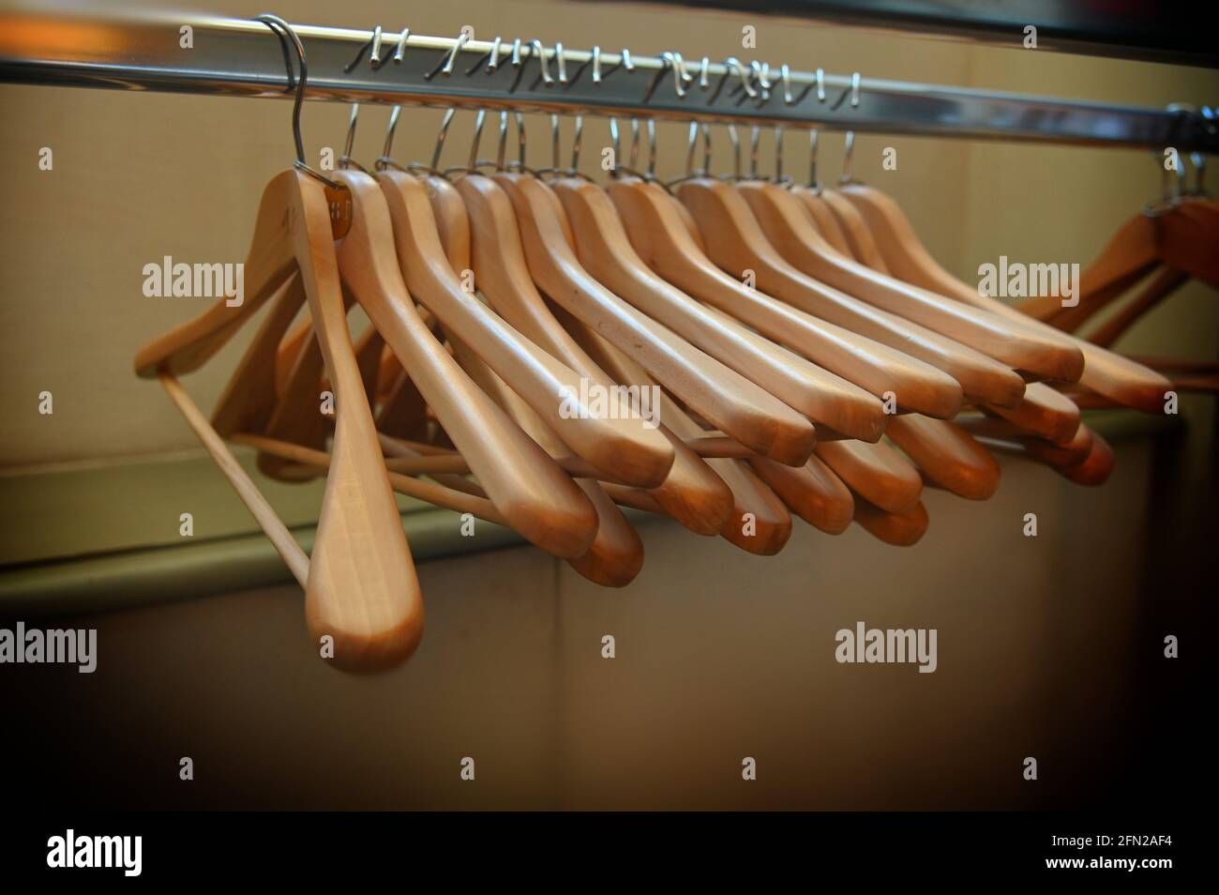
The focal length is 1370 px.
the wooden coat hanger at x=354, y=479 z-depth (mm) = 511
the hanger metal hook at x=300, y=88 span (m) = 0.074
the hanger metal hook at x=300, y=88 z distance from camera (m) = 0.607
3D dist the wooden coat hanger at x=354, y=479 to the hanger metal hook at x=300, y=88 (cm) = 20.1
